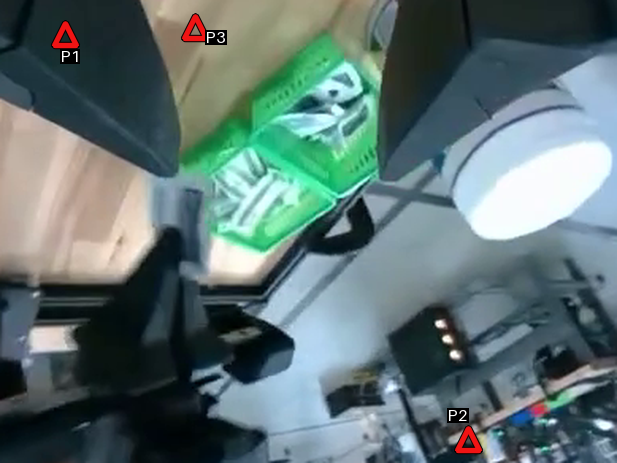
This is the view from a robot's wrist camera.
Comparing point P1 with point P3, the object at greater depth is point P3.
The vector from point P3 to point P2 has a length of 376 cm.
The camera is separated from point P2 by 357 cm.
